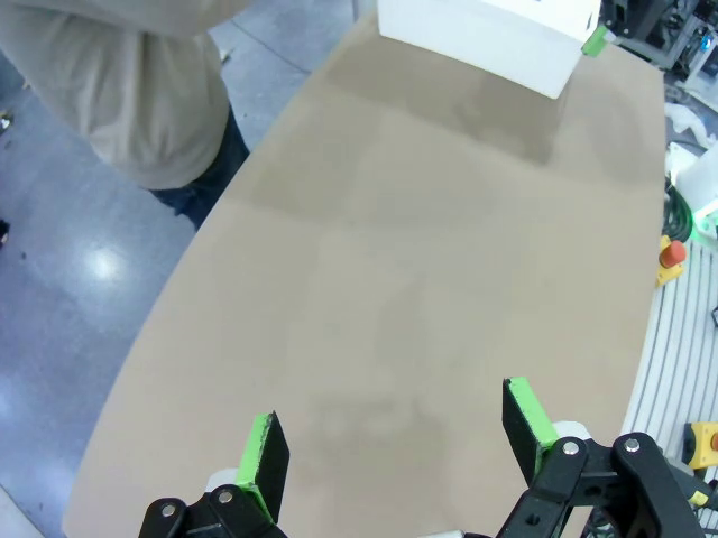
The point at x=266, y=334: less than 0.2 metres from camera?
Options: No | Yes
No
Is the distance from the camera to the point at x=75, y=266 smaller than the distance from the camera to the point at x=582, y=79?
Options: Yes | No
No
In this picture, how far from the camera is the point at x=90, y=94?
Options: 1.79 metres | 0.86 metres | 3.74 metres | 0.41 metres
0.41 metres
